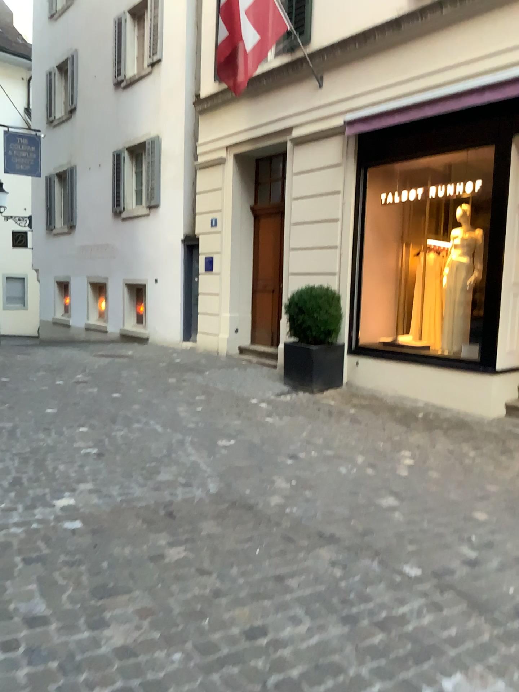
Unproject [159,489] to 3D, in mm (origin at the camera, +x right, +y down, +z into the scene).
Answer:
(-606, 924, 3531)

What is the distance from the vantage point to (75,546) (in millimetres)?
2682

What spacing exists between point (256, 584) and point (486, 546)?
4.67 feet

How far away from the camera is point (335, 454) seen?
461 cm

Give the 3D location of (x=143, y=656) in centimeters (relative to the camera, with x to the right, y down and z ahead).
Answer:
(-39, 108, 195)

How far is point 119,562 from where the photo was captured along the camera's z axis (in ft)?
8.44

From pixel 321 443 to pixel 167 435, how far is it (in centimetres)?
129

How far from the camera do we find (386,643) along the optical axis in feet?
7.13

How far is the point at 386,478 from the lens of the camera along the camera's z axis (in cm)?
416

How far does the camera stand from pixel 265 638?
2129mm

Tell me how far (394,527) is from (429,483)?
94 centimetres

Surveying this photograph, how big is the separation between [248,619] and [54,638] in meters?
0.71

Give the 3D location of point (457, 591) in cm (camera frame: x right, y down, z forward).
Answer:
(90, 116, 263)

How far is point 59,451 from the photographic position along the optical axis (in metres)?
4.02

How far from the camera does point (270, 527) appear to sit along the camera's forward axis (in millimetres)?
3125

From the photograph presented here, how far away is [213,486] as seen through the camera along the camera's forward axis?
368 cm
